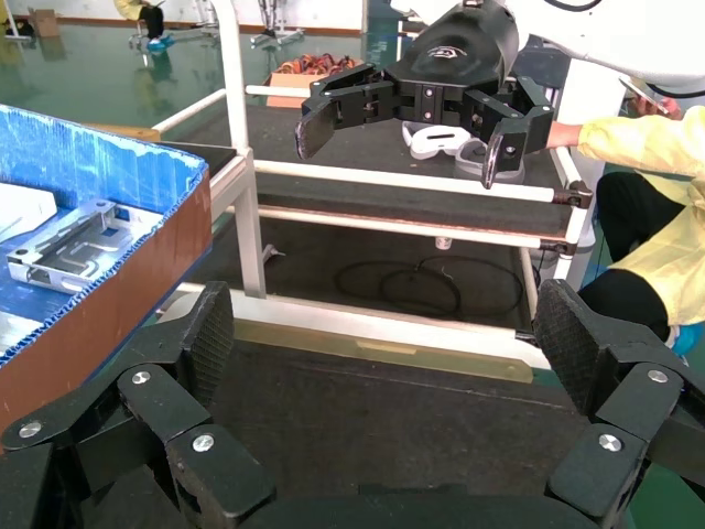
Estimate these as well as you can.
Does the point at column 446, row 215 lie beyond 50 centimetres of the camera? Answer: Yes
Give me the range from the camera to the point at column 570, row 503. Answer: 7.1 centimetres
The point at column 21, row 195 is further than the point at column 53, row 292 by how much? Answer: 8.8 centimetres
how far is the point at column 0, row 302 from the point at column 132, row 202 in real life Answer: 15.1 centimetres
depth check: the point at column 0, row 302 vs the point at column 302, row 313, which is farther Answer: The point at column 302, row 313
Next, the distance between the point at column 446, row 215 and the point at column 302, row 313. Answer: 46.3 centimetres
